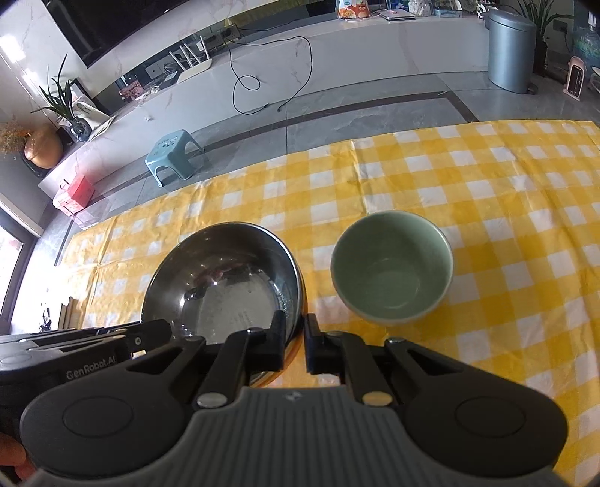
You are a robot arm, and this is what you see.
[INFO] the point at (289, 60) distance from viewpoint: 104.2 cm
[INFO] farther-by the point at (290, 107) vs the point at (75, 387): 113.1 cm
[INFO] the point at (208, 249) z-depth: 18.7 cm
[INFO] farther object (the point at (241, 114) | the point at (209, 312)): The point at (241, 114)
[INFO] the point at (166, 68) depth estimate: 118.2 cm
